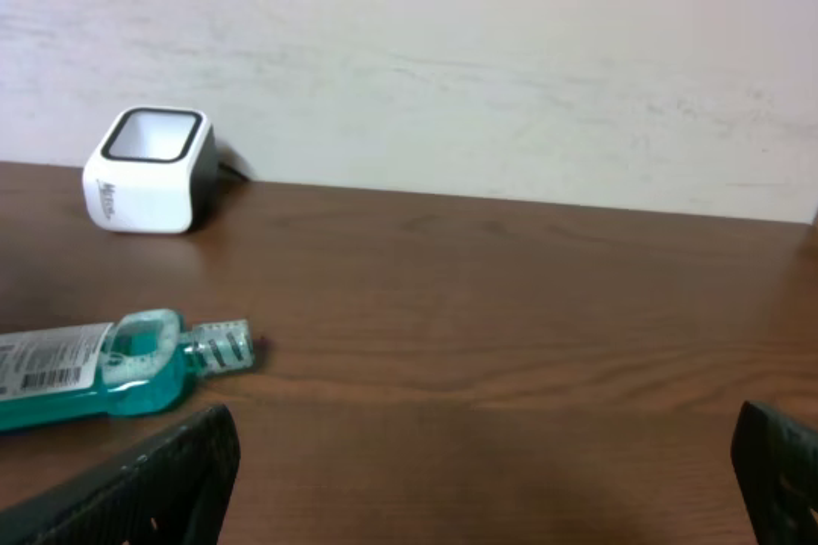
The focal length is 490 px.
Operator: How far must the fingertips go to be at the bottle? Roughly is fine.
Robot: I'd put it at 26 cm.
